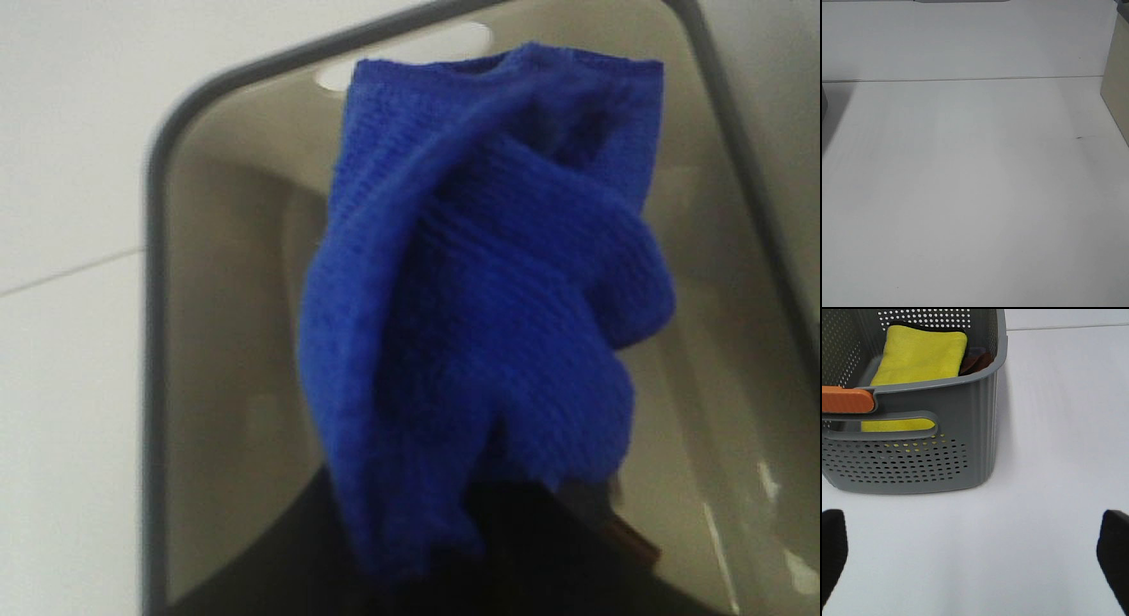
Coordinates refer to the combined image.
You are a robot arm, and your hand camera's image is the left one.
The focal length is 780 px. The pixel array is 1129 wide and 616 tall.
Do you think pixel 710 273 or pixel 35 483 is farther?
pixel 35 483

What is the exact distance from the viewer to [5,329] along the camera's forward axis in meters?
0.528

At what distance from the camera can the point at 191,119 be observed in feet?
1.147

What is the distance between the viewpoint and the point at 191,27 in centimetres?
55.9

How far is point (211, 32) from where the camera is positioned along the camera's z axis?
55.3 centimetres

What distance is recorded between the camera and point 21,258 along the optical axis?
53.7 centimetres

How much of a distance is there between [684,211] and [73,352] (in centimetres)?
38.2

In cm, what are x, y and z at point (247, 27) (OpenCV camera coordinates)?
(-11.4, -19.5, 54.6)

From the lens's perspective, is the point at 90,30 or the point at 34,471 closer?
the point at 34,471

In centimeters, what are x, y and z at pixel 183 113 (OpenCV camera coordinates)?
(-10.2, -8.7, 34.9)

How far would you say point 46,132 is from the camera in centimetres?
56.3

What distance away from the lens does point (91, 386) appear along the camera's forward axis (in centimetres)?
50.0

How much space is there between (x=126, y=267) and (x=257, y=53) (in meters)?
0.169

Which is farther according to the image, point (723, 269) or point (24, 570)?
point (24, 570)

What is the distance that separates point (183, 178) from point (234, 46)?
0.231 meters

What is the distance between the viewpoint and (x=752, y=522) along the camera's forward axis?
358mm

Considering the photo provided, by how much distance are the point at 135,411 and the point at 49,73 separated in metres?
0.270
